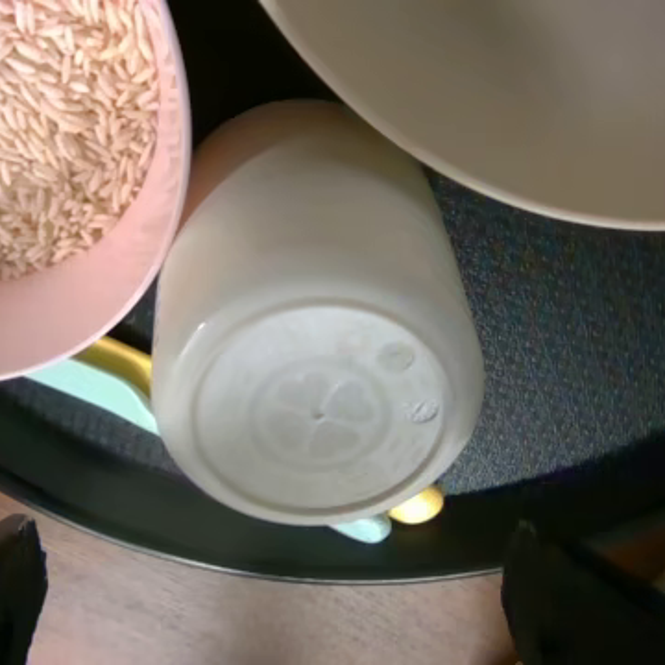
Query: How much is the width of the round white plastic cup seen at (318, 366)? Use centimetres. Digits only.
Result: 5.7
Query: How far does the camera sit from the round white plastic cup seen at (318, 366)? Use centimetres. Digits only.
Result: 9.8
